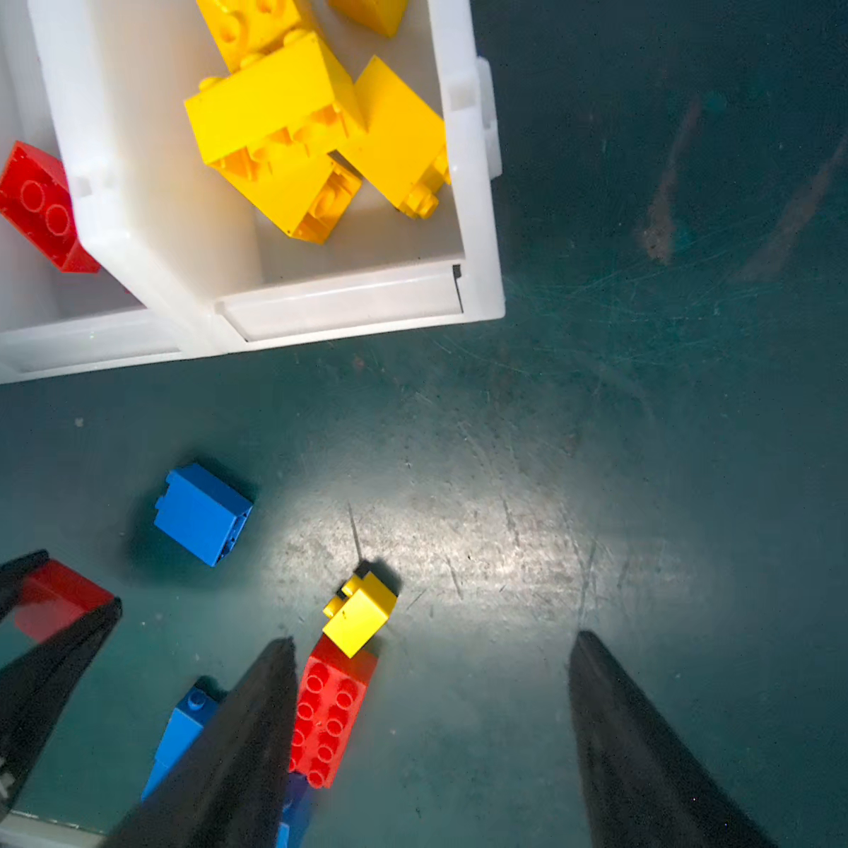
Panning which way, right or left, would be sensible if you want the yellow square brick located at column 275, row 116 centred in the shot?
[1] right
[2] left
2
If the small yellow lego located at column 360, row 613 were moved to exactly where the yellow square brick located at column 275, row 116 is, would it look smaller in the photo?
[1] yes
[2] no
2
If I nudge the yellow square brick located at column 275, row 116 horizontally to decrease its separation from the gripper, does it move right or left?
[1] left
[2] right
2
If you rotated this photo by 180 degrees, would the small yellow lego located at column 360, row 613 be the higher of the two, compared with the yellow square brick located at column 275, row 116?
[1] no
[2] yes
2
Which side, right or left, should the arm veer to avoid clipping the small yellow brick located at column 246, row 27?
[1] right
[2] left
1
